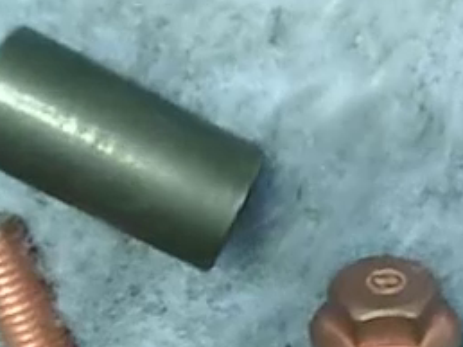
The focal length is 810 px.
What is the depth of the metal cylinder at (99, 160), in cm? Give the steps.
True size ≈ 1.7 cm
Edges: (77, 206), (137, 85)
Size in pixels = √((137 − 77)² + (206 − 85)²) = 135 px
Depth = focal length × true size ÷ size in pixels = 810 × 1.7 ÷ 135 = 10.2 cm
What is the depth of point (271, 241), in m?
0.117
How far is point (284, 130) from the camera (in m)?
0.109
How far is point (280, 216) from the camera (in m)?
0.115
